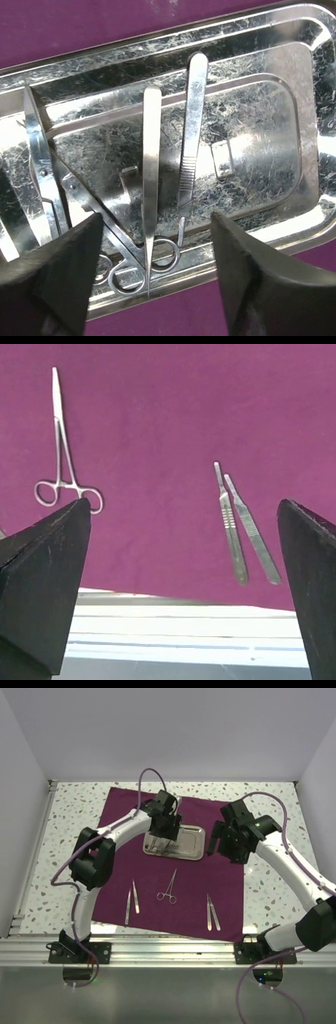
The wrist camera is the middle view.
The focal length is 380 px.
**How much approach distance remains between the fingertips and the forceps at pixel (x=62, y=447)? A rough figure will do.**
Around 15 centimetres.

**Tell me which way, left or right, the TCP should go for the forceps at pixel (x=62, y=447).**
Left.

